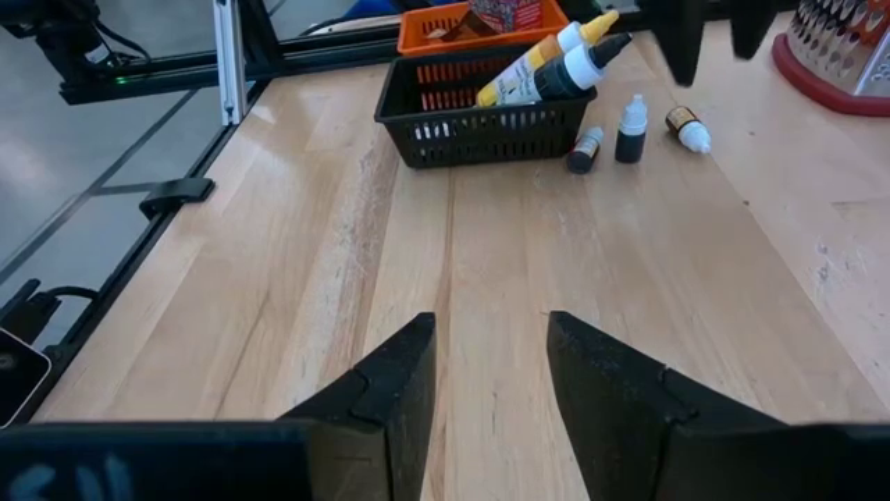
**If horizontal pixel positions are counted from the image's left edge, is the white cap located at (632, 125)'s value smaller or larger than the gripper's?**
Larger.

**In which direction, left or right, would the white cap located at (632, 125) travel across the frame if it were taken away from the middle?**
Right.

